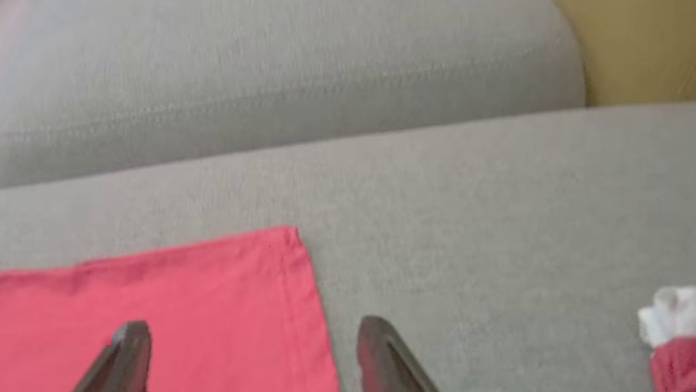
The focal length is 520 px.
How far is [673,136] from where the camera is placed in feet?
1.079

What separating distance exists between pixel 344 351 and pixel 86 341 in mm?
109

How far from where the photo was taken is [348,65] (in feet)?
1.469

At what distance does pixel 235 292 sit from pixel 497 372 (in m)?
0.108

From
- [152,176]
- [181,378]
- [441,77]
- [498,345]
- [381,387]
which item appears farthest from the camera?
[441,77]

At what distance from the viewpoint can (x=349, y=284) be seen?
227 millimetres

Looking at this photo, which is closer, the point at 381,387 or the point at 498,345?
the point at 381,387

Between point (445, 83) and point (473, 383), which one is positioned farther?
point (445, 83)

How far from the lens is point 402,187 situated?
0.941 ft

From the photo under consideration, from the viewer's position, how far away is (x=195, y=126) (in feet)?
1.418

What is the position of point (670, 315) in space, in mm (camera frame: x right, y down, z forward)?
(110, 42, 194)

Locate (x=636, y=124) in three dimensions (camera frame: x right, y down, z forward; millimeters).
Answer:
(163, -38, 342)

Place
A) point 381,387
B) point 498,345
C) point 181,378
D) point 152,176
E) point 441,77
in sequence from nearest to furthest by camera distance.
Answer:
point 381,387, point 181,378, point 498,345, point 152,176, point 441,77

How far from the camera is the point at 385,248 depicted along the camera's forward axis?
0.805 feet

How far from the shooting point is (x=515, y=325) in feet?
0.696

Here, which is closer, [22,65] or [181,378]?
[181,378]

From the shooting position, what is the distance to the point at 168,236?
0.254 m

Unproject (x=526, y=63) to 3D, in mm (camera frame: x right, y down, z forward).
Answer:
(139, -102, 472)

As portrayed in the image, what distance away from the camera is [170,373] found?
185mm

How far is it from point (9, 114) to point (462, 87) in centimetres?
38.6

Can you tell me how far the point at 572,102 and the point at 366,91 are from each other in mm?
181

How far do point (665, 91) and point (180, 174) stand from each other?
15.02 inches
